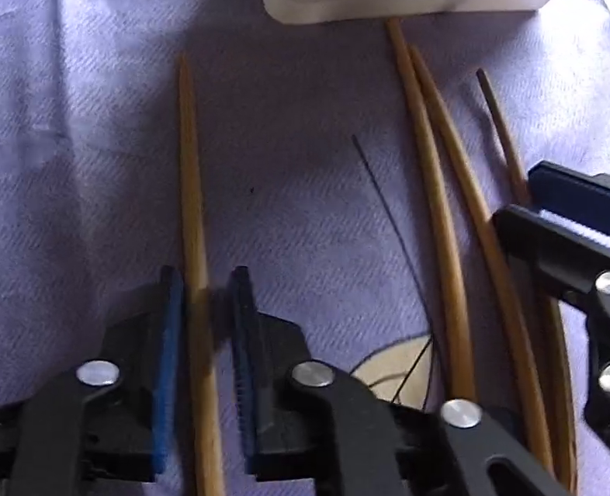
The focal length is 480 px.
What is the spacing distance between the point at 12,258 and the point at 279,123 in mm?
91

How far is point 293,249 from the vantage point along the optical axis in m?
0.14

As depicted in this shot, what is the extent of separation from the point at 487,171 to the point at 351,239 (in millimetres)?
58

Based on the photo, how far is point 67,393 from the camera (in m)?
0.07

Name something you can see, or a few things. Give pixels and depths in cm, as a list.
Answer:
- lone chopstick (195, 202): 13.3 cm

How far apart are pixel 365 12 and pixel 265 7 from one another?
35mm

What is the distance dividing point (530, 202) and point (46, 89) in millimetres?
170

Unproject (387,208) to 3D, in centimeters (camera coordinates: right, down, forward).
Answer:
(2.6, -1.2, 14.8)

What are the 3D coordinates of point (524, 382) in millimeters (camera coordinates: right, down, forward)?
(77, 48, 150)

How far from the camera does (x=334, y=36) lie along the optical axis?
0.15 m

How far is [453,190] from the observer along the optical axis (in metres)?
0.15

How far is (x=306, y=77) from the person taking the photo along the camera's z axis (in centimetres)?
14.8

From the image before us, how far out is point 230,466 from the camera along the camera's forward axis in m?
0.13

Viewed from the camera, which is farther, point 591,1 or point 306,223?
point 591,1

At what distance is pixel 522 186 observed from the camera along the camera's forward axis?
0.16m

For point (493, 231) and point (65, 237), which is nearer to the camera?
point (65, 237)

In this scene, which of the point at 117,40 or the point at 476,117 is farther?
the point at 476,117

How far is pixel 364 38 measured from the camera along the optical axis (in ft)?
0.51
